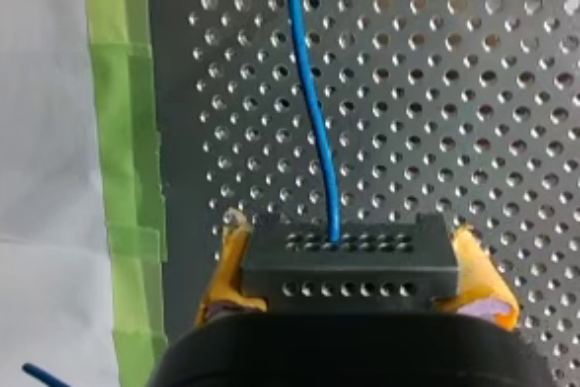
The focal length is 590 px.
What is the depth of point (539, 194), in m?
0.354
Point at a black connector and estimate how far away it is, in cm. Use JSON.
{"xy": [350, 283], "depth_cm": 11.0}
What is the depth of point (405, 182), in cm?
36.5
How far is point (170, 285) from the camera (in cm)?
42.6
